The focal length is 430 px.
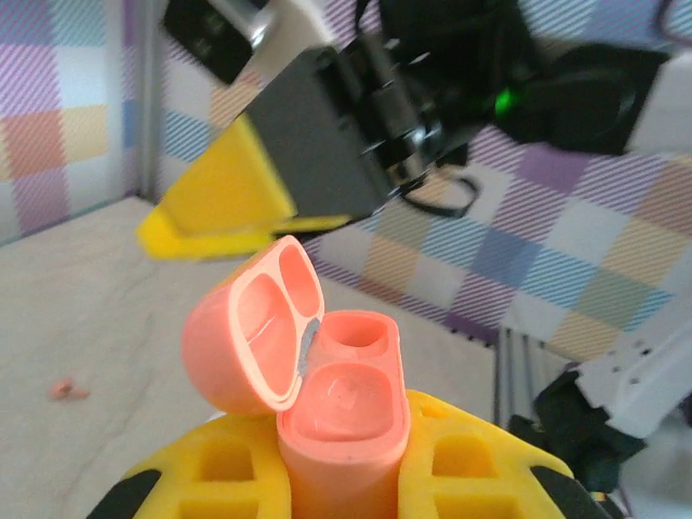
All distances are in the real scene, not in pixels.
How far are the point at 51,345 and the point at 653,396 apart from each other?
60.3 cm

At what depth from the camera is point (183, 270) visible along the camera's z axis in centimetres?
65.1

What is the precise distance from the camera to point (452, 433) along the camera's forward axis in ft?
0.22

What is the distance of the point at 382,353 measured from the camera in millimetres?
87

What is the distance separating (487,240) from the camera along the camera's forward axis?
27.41 inches

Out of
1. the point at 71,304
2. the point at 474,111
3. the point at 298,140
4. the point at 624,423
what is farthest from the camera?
the point at 71,304

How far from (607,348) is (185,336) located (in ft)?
2.66

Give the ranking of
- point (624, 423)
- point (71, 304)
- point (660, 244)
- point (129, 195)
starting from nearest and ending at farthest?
point (624, 423)
point (71, 304)
point (660, 244)
point (129, 195)

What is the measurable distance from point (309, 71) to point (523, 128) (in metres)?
0.13

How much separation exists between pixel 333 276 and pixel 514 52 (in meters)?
0.63

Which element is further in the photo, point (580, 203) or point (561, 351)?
point (561, 351)

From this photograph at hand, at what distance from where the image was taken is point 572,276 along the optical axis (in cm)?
67.8

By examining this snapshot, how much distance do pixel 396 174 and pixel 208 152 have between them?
0.08 meters

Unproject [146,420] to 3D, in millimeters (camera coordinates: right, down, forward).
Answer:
(-196, 161, 426)

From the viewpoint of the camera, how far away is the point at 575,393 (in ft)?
1.34

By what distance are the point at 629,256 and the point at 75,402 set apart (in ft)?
2.48

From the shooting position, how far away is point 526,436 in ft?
1.71

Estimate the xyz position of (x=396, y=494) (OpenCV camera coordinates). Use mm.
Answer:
(8, 35, 62)

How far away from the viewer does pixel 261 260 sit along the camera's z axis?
82 mm

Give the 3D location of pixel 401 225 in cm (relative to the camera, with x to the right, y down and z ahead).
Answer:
(10.7, -6.1, 73.4)

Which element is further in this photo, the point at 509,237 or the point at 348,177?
the point at 509,237

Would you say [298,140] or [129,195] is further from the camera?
[129,195]

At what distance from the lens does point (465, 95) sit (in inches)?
8.88
